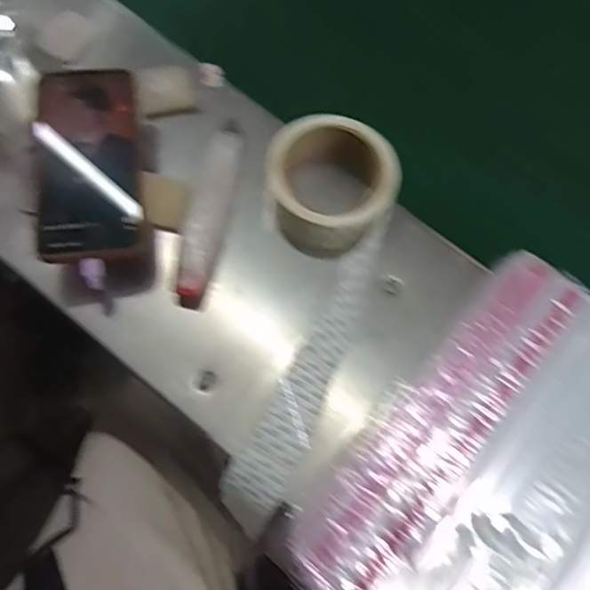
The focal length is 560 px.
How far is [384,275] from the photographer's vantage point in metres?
0.441

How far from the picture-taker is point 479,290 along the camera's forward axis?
0.427 metres

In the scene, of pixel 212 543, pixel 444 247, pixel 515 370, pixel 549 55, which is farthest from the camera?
pixel 549 55

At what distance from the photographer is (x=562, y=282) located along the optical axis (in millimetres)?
428

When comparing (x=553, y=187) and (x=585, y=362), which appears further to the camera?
(x=553, y=187)

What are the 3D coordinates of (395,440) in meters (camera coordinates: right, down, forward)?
(0.068, 0.098, 0.374)

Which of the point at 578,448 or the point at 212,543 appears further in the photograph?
the point at 212,543

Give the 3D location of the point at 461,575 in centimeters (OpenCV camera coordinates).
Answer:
(10.4, 17.5, 34.8)

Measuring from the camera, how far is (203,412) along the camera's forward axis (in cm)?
39.8

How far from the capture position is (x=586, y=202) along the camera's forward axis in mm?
840

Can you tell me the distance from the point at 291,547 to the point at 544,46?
780 millimetres

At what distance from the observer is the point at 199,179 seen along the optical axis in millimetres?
449

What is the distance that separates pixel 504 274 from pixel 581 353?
7.9cm

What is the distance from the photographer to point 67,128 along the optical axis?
42.5cm

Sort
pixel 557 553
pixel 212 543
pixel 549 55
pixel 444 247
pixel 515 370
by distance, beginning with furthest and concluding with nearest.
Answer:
1. pixel 549 55
2. pixel 212 543
3. pixel 444 247
4. pixel 515 370
5. pixel 557 553

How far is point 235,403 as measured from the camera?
0.401 m

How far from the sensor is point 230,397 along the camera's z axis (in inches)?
15.84

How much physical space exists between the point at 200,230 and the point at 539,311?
10.34 inches

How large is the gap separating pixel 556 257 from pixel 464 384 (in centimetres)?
55.9

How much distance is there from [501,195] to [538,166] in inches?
2.66

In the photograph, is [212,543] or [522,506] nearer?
[522,506]

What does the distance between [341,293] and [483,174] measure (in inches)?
22.74

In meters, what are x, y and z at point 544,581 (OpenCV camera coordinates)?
(0.156, 0.179, 0.349)
